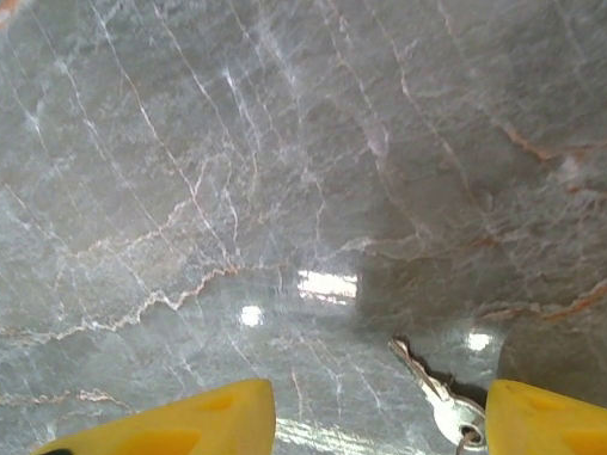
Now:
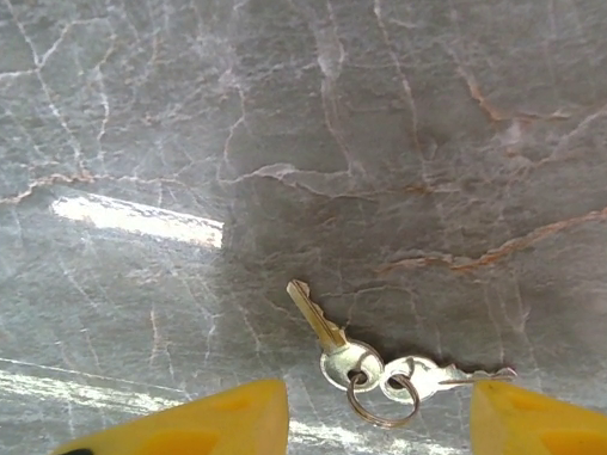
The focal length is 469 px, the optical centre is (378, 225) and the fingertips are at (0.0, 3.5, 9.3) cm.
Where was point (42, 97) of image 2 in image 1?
[199, 216]
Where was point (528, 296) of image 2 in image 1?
out of view
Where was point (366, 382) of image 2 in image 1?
[480, 440]
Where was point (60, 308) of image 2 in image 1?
[234, 372]
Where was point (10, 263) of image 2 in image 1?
[200, 338]
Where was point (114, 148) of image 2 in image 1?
[245, 245]
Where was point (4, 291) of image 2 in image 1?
[200, 360]
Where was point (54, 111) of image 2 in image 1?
[207, 225]
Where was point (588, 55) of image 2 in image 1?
out of view
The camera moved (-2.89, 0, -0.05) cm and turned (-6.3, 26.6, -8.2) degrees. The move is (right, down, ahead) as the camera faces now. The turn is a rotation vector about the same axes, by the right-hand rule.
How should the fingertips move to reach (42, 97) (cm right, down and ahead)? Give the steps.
Same point in image 1: (199, 216)
Lens distortion: small
Corrected for the turn = (199, 216) rotated by (6.3, -26.6, 8.2) degrees = (-129, 94)
Parallax in x = -129 - 42 = -171 px
Pixels from centre = -129 - 378 = -507 px
Depth = (focal length * move right - pixels from centre * move ahead) / parallax = (469 * (-2.89) - (-507) * (-0.05)) / (-171) = (-1355.41 - 25.35) / (-171) = -1380.76 / (-171) = 8.1 cm
Right of the camera = (x - centre x) * depth / focal length = (42 - 378) * 8.1 / 469 = -5.8 cm
Down from the camera = (y - centre y) * depth / focal length = (97 - 225) * 8.1 / 469 = -2.2 cm
From the fingertips = (right, down, depth) - fingertips = (-5.8, -2.2, 8.1) - (0.0, 3.5, 9.3) = (-5.8, -5.7, -1.2) cm
Between the fingers? no
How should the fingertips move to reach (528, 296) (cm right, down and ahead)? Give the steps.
Same point in image 1: out of view, so can't triangulate
Depth by eye ≈ 9.7 cm
Right of the camera = (x - centre x) * depth / focal length = (528 - 378) * 9.7 / 469 = 3.1 cm
Down from the camera = (y - centre y) * depth / focal length = (296 - 225) * 9.7 / 469 = 1.5 cm
From the fingertips = (right, down, depth) - fingertips = (3.1, 1.5, 9.7) - (0.0, 3.5, 9.3) = (3.1, -2.0, 0.4) cm
Between the fingers? maybe
